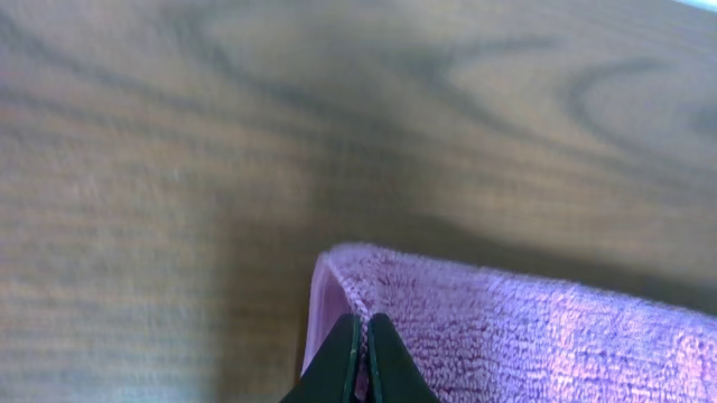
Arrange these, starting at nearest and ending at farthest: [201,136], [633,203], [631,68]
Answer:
1. [201,136]
2. [633,203]
3. [631,68]

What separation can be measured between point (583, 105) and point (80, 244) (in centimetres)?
24.8

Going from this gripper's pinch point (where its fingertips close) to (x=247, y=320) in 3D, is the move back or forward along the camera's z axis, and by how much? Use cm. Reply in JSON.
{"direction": "forward", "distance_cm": 3.7}

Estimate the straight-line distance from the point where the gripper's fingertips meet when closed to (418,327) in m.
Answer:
0.07

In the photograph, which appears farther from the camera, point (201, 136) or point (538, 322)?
point (538, 322)

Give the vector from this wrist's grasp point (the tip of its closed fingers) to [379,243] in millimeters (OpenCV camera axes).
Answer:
(8, -16, 58)

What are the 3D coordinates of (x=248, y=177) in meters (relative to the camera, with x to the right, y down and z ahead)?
(-0.046, -0.010, 0.145)

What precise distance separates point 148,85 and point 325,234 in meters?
0.09

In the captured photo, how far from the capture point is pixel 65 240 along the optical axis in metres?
0.12

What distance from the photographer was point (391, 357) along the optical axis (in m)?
0.07

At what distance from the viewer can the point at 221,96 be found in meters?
0.15

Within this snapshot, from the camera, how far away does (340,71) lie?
16.9 cm

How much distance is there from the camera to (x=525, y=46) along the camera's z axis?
206 millimetres

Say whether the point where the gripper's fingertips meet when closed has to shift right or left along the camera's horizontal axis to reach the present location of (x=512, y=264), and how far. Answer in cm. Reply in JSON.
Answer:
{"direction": "right", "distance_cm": 7.0}

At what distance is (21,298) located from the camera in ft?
0.38

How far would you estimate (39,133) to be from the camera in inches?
5.09

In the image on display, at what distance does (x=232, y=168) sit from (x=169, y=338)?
0.214ft

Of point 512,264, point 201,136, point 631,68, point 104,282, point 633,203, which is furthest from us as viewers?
point 631,68

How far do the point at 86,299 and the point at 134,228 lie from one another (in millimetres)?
27

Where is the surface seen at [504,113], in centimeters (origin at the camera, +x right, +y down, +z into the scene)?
(7.4, -4.6, 18.9)

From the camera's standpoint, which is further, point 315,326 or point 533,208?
point 533,208

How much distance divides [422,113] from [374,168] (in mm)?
39

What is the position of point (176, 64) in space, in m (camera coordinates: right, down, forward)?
(-0.077, -0.057, 0.149)

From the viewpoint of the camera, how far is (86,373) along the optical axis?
116mm

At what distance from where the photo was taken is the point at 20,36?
0.14 metres

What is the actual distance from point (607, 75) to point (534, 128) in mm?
74

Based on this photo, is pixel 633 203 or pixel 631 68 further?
pixel 631 68
